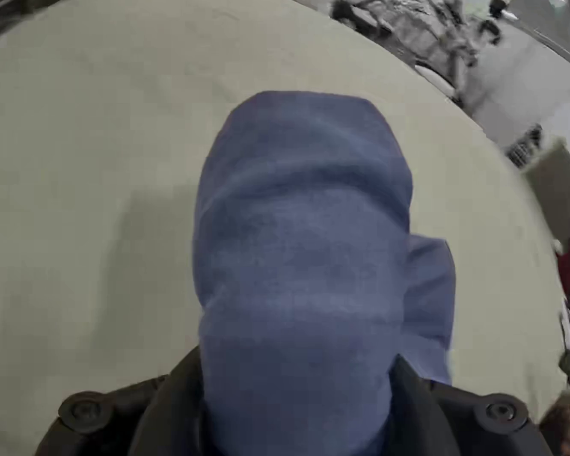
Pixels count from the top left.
Prompt: Looking at this photo, what's the depth of point column 350, row 50?
Response: 0.45 metres

Prompt: Looking at this photo, what's the depth of point column 438, row 77?
Response: 1.78 metres

Prompt: Looking at this photo, what's the depth of point column 464, row 69?
Response: 1.68 metres

Prompt: Looking at this photo, what's the depth of point column 350, row 45?
Response: 0.48 metres

Prompt: Looking at this photo, what's the depth of point column 493, row 110?
Response: 2.16 metres

Prompt: Looking at this photo, what's the depth of point column 447, row 82?
Response: 1.79 metres

Prompt: Calculate the distance from point column 350, row 45 to point column 493, row 110.
Response: 3.27 metres

Prompt: Between point column 348, row 25 and point column 464, row 69, what's the distance?
Response: 1.77 metres

